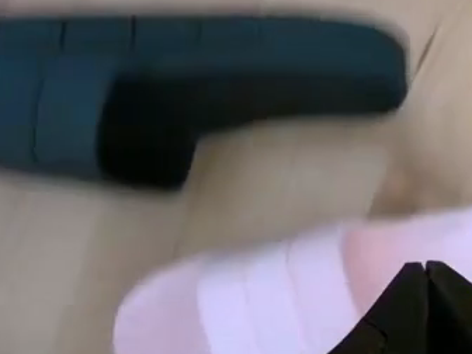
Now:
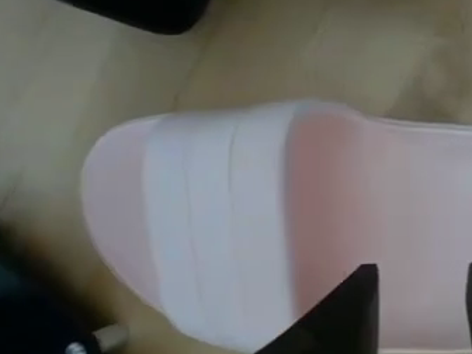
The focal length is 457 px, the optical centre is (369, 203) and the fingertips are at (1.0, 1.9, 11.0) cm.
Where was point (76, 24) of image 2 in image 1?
[56, 203]
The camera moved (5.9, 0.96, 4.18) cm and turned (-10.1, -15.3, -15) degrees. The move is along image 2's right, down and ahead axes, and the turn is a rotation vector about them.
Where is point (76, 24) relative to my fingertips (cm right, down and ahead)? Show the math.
Same point in image 1: (56, 203)
Lens distortion: small
Corrected for the turn = (56, 203) rotated by (10.1, 15.3, 15) degrees = (223, 69)
Shift in x = 223 - 76 = 147 px
Pixels from centre = 223 - 369 = -146 px
Depth = (focal length × move right - pixels from centre × move ahead) / shift = (457 × 5.9 - (-146) × 4.18) / 147 = (2696.3 - (-610.28)) / 147 = 3306.58 / 147 = 22.5 cm
Right of the camera ≈ -14.6 cm
Down from the camera ≈ -8.9 cm
From the fingertips = (right, down, depth) - fingertips = (-14.6, -8.9, 22.5) - (1.0, 1.9, 11.0) = (-15.6, -10.8, 11.5) cm
Would closing now pinch that exact spot? no
